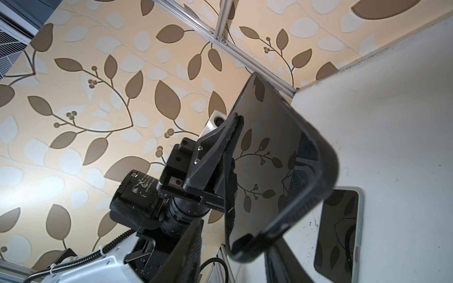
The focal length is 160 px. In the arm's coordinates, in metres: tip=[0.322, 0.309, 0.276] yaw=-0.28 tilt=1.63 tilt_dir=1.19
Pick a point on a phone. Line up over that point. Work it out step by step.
Phone: at (265, 147)
Spot straight below the gripper: (230, 228)
Gap right in the picture ≈ 0.047 m
Gap up in the picture ≈ 0.015 m
Picture right, in the arm's axes = (cos(yaw), sin(yaw)) = (cos(-0.28), sin(-0.28)) = (0.961, -0.276)
Picture up, in the arm's axes = (-sin(yaw), cos(yaw)) = (0.276, 0.961)
Move = gap right × picture right + gap up × picture up = 0.047 × (0.961, -0.276) + 0.015 × (0.276, 0.961) = (0.049, 0.001) m
New position = tip + move = (0.322, 0.309) + (0.049, 0.001) = (0.371, 0.310) m
Length of the move = √(0.049² + 0.001²) = 0.049 m
Already lined up (within 0.02 m)? 0.049 ≥ 0.02, so no
